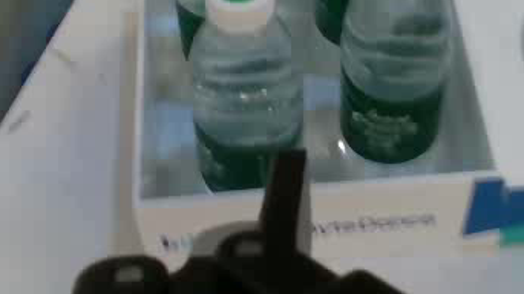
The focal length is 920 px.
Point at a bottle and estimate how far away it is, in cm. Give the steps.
Pixel: (245, 84)
Edges: (191, 78), (297, 70)
Size in pixels = √((297 − 191)² + (78 − 70)²) = 106 px
Physical size ≈ 5.3 cm
Distance = focal length × physical size / size in pixels = 920 × 5.3 / 106 = 46.0 cm
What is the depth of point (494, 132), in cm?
50.6
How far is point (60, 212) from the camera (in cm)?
55.4
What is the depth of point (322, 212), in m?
0.494
